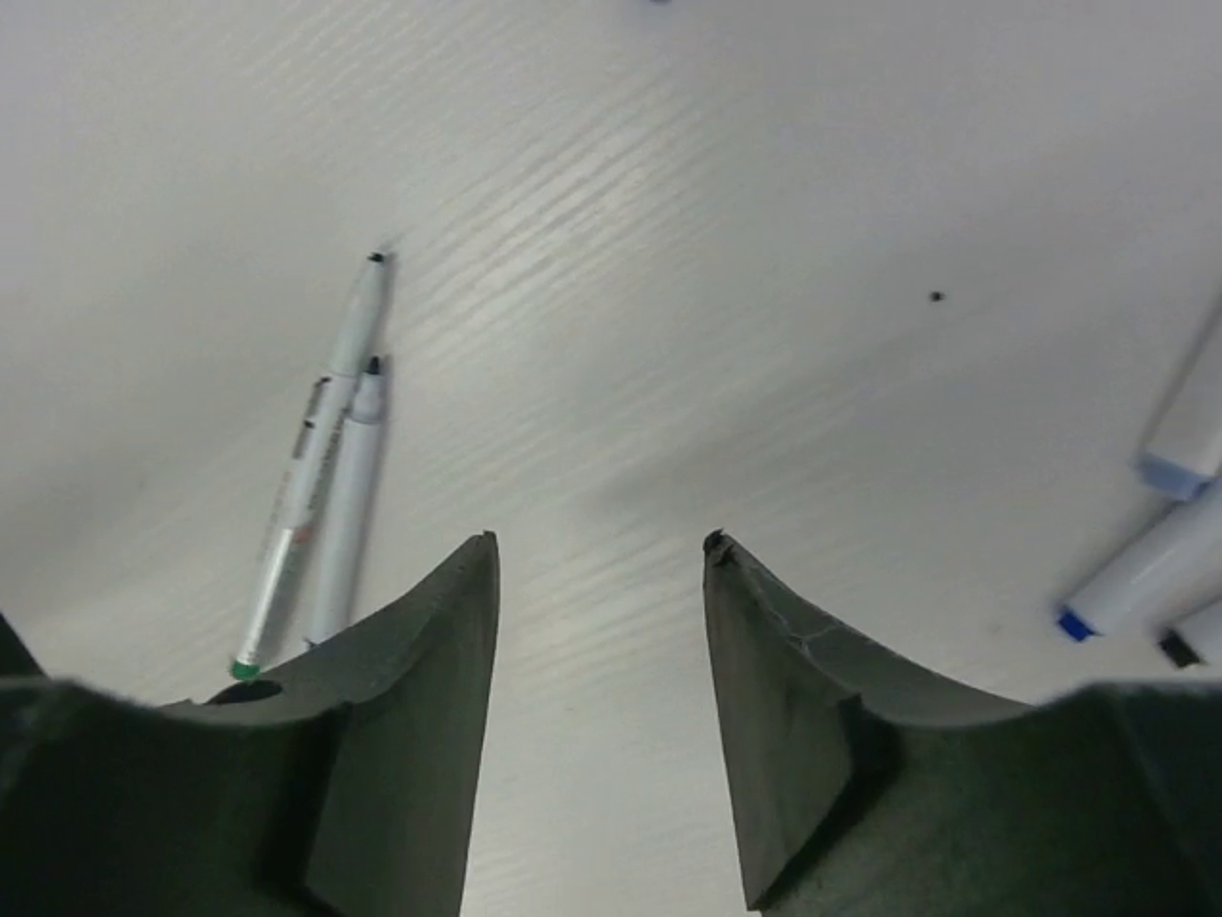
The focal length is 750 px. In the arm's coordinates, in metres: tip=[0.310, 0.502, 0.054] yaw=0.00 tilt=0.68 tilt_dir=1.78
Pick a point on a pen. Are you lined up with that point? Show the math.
Pen: pixel (333, 390)
Spot straight below the gripper: (628, 495)
Error right in the image ~ -0.074 m
Error up in the image ~ 0.025 m
Image right, in the arm's axes = (cos(yaw), sin(yaw)) = (cos(0.00), sin(0.00)) = (1.000, 0.000)
Image up, in the arm's axes = (-sin(yaw), cos(yaw)) = (0.000, 1.000)
Move = error right * image right + error up * image up = -0.074 * (1.000, 0.000) + 0.025 * (0.000, 1.000) = (-0.074, 0.025) m
New position = tip + move = (0.310, 0.502) + (-0.074, 0.025) = (0.236, 0.527) m
Length of the move = sqrt((-0.074)**2 + 0.025**2) = 0.078 m
Lined up (within 0.02 m)? 0.078 >= 0.02, so no
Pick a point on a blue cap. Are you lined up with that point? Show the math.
Blue cap: pixel (1165, 476)
Spot straight below the gripper: (628, 495)
Error right in the image ~ 0.118 m
Error up in the image ~ 0.011 m
Image right, in the arm's axes = (cos(yaw), sin(yaw)) = (cos(0.00), sin(0.00)) = (1.000, 0.000)
Image up, in the arm's axes = (-sin(yaw), cos(yaw)) = (0.000, 1.000)
Move = error right * image right + error up * image up = 0.118 * (1.000, 0.000) + 0.011 * (0.000, 1.000) = (0.118, 0.011) m
New position = tip + move = (0.310, 0.502) + (0.118, 0.011) = (0.428, 0.513) m
Length of the move = sqrt(0.118**2 + 0.011**2) = 0.119 m
Lined up (within 0.02 m)? 0.119 >= 0.02, so no
